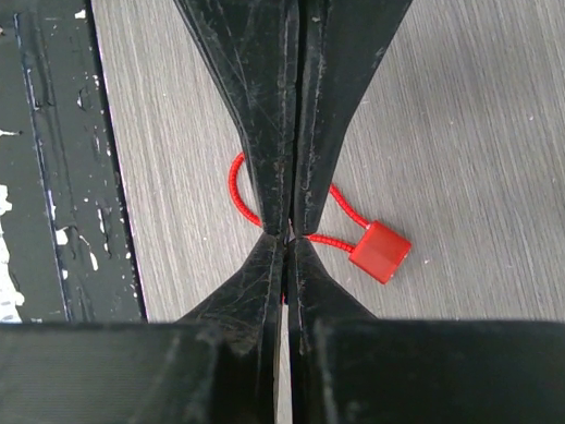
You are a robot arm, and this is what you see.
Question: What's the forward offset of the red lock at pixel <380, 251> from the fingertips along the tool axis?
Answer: 8.9 cm

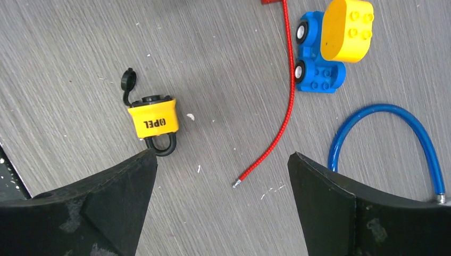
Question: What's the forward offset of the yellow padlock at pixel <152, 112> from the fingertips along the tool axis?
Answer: 8.1 cm

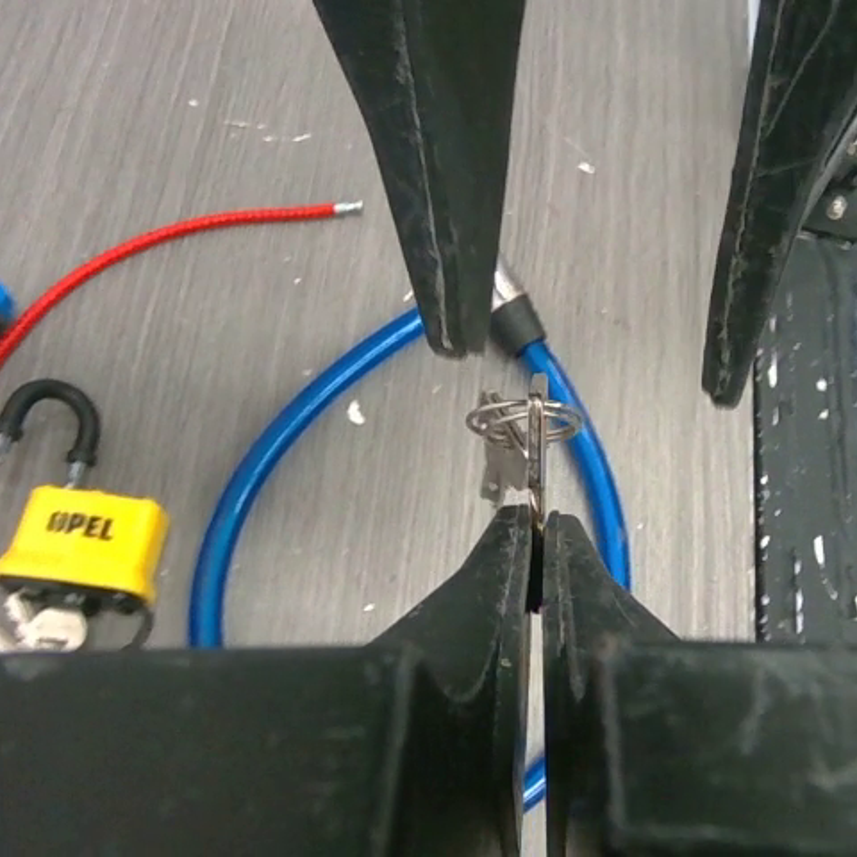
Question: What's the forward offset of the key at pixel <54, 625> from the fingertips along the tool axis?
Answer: 3.6 cm

